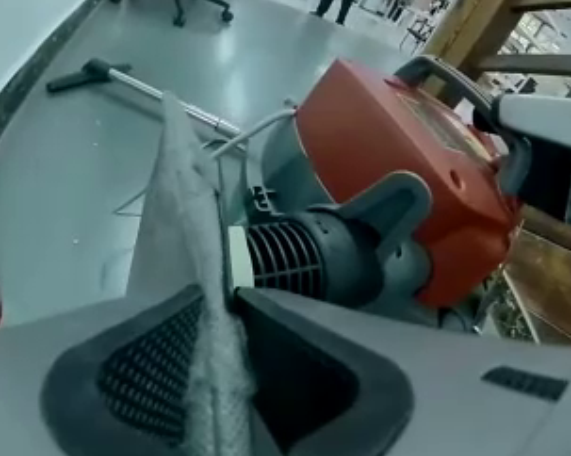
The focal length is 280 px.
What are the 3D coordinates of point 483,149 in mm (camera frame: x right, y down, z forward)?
(196, -65, 255)

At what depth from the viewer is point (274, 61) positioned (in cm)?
121.0

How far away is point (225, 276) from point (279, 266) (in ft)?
0.099

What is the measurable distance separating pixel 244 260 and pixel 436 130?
6.84 inches

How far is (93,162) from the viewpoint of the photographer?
0.504 meters

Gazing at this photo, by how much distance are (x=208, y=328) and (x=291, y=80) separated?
4.128 ft

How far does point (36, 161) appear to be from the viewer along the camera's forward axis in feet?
1.430

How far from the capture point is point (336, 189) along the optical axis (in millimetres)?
192

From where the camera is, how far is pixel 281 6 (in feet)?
6.617

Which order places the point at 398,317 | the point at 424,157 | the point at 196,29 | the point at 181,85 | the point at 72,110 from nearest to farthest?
1. the point at 424,157
2. the point at 398,317
3. the point at 72,110
4. the point at 181,85
5. the point at 196,29

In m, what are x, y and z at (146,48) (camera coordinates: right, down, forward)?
(-0.505, -0.661, 0.823)

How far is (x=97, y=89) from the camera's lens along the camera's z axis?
601mm

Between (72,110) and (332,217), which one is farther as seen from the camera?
(72,110)

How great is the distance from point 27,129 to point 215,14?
1350mm

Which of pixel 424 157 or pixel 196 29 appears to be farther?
pixel 196 29

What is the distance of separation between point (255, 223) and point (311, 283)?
90 mm

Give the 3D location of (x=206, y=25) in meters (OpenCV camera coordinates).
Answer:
(-0.367, -1.015, 1.150)

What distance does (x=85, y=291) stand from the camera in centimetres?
39.8

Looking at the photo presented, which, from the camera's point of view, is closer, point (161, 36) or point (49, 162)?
point (49, 162)

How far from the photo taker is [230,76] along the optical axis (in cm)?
96.1

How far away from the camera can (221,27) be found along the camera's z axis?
1.206 meters

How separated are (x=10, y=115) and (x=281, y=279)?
726 millimetres

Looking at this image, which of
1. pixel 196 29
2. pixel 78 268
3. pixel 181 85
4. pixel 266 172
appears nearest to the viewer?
pixel 266 172
